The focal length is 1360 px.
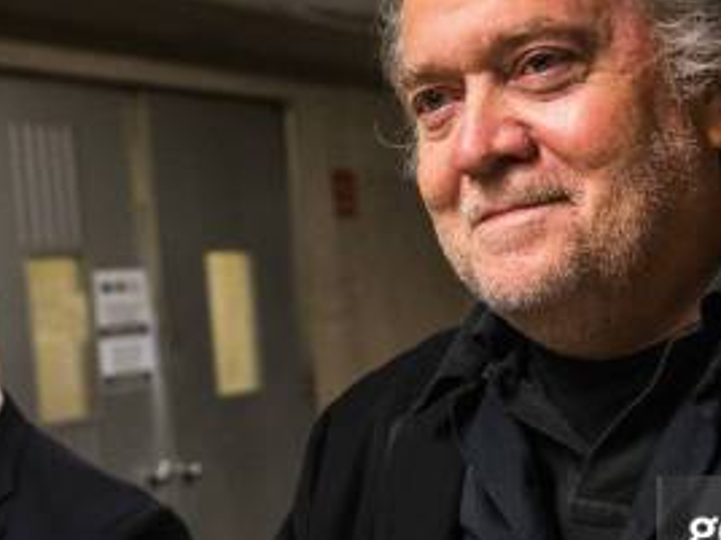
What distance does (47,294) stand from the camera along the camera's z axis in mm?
4856

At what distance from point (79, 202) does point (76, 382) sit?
0.65 m

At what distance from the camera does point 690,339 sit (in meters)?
1.11

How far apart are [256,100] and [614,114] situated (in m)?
4.84

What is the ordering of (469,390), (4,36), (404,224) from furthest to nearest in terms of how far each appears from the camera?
(404,224), (4,36), (469,390)

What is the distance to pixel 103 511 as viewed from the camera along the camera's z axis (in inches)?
66.3

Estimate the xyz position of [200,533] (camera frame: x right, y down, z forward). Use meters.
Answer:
(-0.61, 1.02, 5.26)

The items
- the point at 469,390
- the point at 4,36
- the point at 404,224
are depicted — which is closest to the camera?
the point at 469,390

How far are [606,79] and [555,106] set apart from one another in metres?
0.05

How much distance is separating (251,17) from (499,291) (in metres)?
4.09

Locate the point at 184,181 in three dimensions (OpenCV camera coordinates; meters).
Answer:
(-0.68, -0.34, 5.46)

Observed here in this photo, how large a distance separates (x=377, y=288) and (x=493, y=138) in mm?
5199

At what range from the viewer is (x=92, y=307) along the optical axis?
16.4ft

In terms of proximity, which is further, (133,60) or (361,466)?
(133,60)

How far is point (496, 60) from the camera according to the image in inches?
43.8

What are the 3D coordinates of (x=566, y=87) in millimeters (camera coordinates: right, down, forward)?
(168, -149, 1111)

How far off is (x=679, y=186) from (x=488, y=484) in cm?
30

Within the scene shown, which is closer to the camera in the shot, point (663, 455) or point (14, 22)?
point (663, 455)

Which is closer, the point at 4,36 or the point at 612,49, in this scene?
the point at 612,49

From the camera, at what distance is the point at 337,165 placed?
6147mm

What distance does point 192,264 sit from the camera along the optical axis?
544cm

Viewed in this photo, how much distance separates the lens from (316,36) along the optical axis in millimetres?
5444

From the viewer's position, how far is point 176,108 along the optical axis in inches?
216
